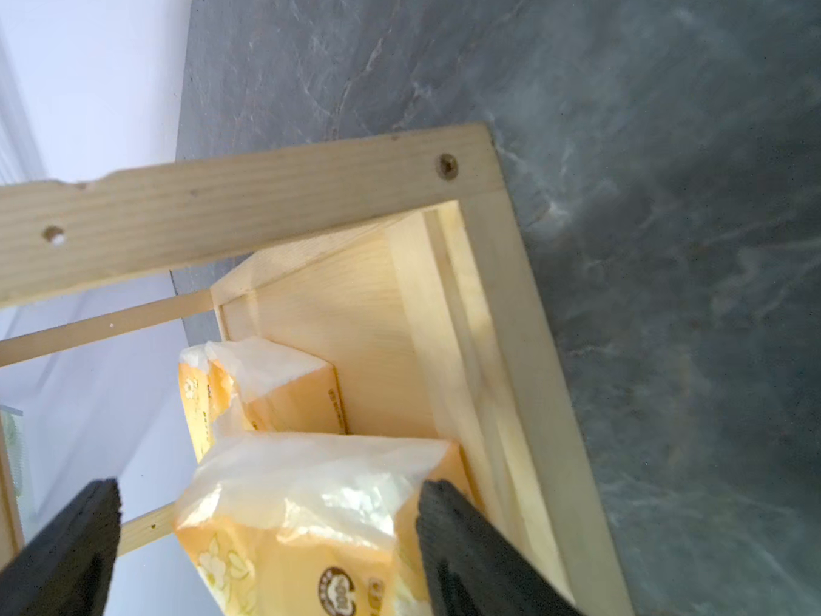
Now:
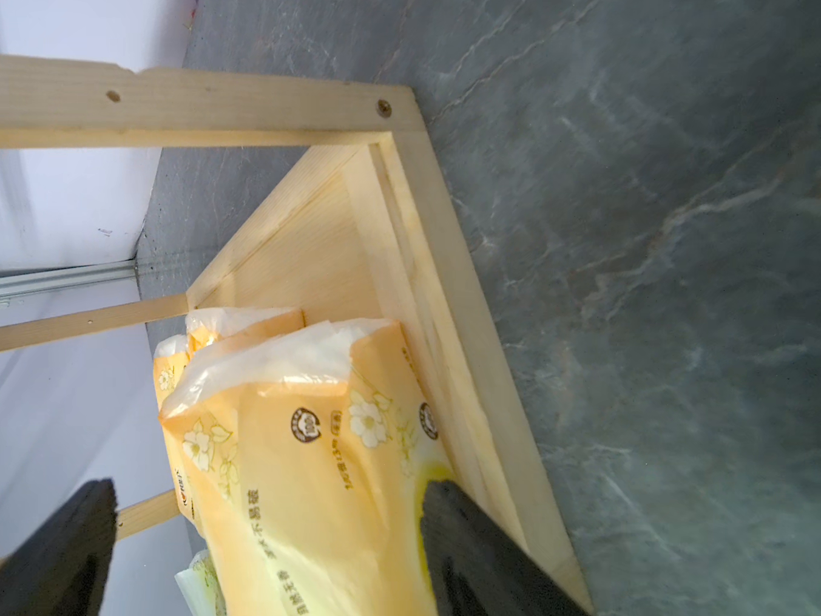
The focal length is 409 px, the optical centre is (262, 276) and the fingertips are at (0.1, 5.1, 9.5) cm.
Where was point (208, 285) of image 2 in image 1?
[232, 291]
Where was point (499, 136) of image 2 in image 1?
[571, 56]
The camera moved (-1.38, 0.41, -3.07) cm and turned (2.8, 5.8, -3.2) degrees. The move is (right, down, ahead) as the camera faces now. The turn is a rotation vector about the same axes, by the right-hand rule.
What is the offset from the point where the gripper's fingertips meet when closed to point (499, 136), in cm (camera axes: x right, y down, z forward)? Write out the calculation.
Match in image 1: (571, 56)
Lens distortion: small
Corrected for the turn = (571, 56) rotated by (-2.8, -5.8, 3.2) degrees = (514, 109)
Disparity in y = 109 - 136 = -27 px
Pixels from centre = 109 - 276 = -167 px
Depth = (focal length * move down - pixels from centre * move ahead) / disparity = (409 * 0.41 - (-167) * (-3.07)) / (-27) = (167.69 - 512.69) / (-27) = -345 / (-27) = 12.8 cm
Right of the camera ~ 7.4 cm
Down from the camera ~ -4.1 cm
From the fingertips = (right, down, depth) - fingertips = (7.4, -4.1, 12.8) - (0.1, 5.1, 9.5) = (7.3, -9.2, 3.3) cm
If I closed now, would that point be between the fingertips? no
